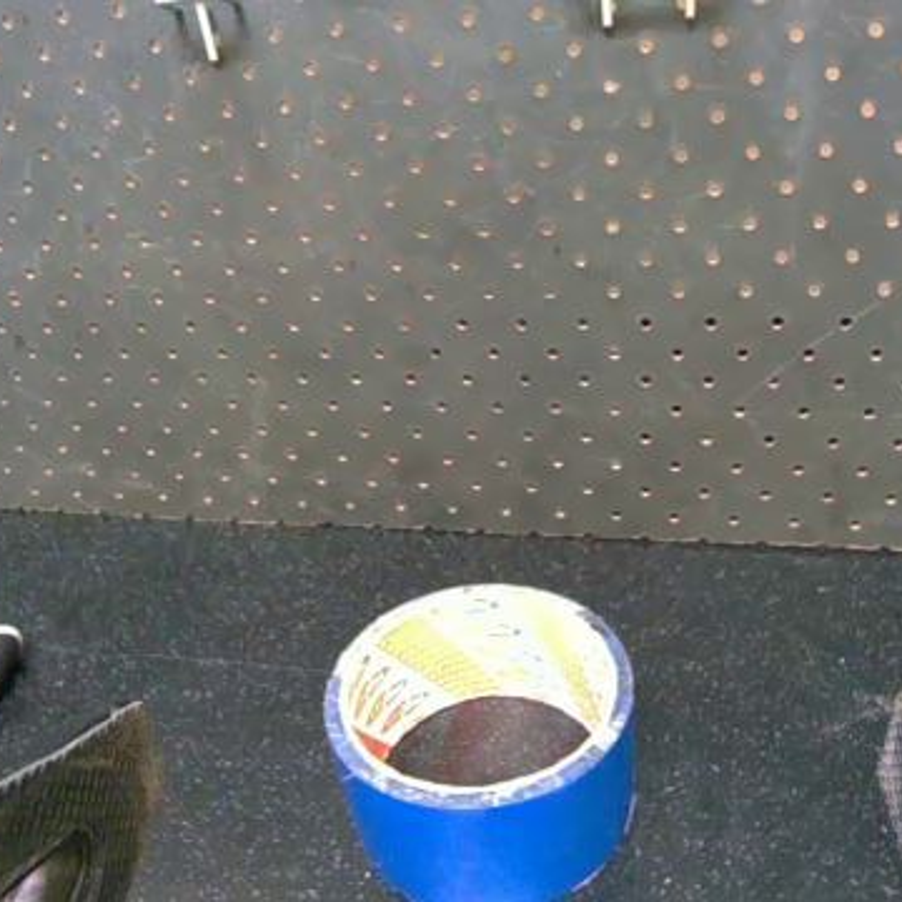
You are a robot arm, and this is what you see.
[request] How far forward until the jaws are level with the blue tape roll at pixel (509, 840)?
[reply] 6.7 cm
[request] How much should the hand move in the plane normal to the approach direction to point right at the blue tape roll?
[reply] left by 0.4 cm, down by 11.4 cm
